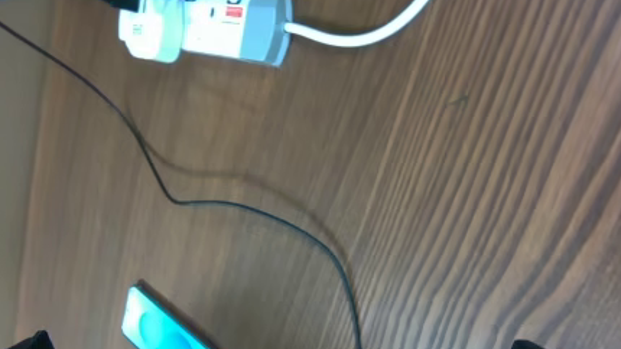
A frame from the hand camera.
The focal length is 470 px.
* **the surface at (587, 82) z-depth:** 11.2 in.
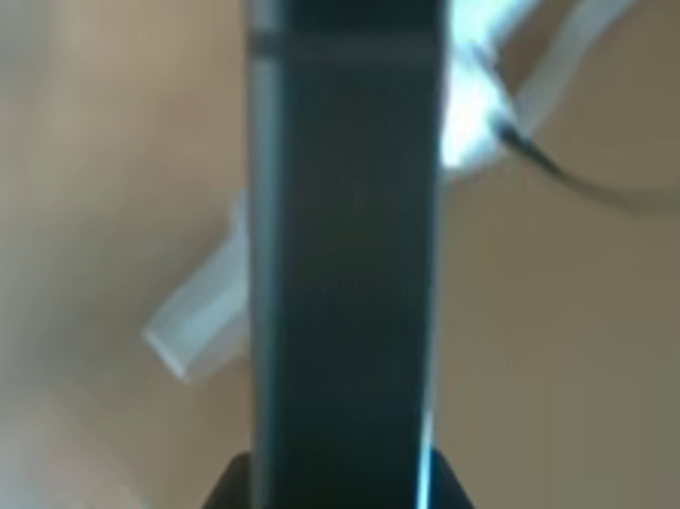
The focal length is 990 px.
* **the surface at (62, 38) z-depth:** 10.7 in.
